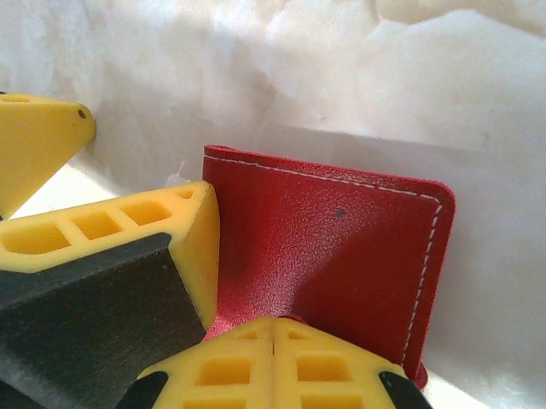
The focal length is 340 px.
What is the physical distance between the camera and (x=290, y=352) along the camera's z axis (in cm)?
7.1

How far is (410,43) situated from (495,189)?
3.9 cm

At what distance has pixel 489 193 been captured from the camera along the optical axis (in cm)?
7.5

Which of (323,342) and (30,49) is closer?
(323,342)

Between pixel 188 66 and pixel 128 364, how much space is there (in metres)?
0.097

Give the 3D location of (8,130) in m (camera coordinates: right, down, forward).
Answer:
(-0.110, -0.032, 0.138)

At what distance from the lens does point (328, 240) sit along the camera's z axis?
0.282ft

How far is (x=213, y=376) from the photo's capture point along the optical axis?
72 mm

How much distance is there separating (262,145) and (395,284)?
5.8 centimetres

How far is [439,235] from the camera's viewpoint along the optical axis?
0.072 metres

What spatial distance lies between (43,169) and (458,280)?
173 mm

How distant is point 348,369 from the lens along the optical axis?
6.7cm

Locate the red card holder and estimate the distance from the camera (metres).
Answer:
(341, 247), 0.084 metres

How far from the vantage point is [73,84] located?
0.166m

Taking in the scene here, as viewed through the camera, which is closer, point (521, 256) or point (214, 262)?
point (521, 256)

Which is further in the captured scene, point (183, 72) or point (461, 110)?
point (183, 72)

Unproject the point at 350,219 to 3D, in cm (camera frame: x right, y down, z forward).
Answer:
(1.9, 0.3, 8.1)

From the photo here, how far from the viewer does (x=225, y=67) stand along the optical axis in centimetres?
11.0
